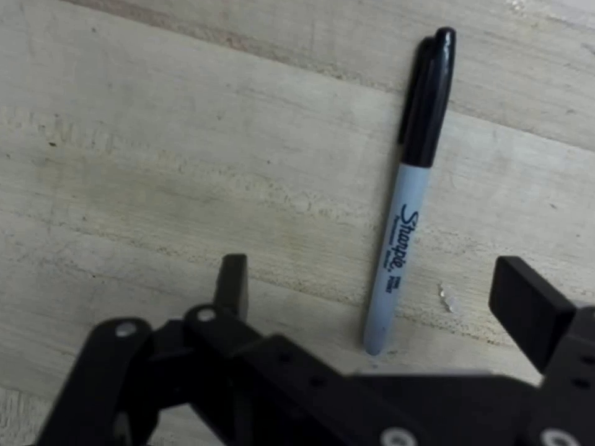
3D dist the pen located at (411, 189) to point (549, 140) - 0.059 metres
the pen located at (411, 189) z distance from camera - 0.179 metres
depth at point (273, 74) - 0.179 metres
